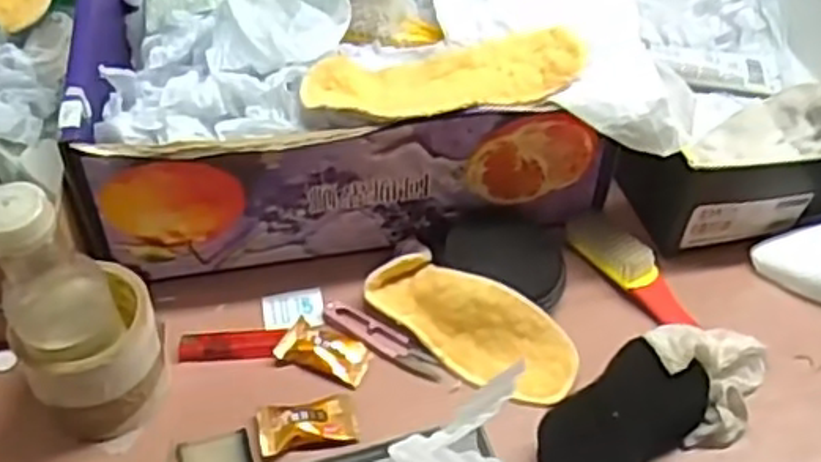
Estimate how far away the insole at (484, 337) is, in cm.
65.2
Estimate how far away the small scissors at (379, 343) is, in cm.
66.0
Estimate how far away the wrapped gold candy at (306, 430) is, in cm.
60.2
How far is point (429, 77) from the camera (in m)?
0.631
